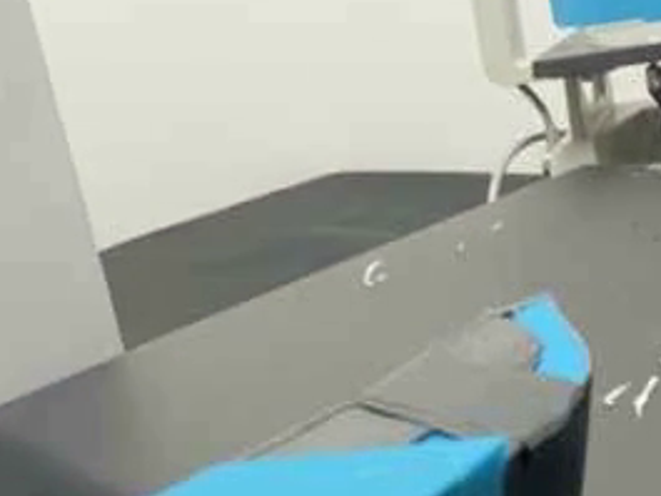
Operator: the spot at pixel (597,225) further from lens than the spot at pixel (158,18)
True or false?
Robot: false
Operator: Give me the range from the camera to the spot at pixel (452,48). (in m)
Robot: 1.28m
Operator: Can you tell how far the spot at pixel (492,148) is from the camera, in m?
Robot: 1.28m
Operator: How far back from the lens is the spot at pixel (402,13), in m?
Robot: 1.31m
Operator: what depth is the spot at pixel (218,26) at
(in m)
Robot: 1.39m
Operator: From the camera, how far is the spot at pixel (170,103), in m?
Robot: 1.36m
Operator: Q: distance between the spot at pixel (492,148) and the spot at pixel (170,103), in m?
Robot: 0.40m
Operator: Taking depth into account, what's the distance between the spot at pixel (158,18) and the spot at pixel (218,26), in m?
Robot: 0.08m
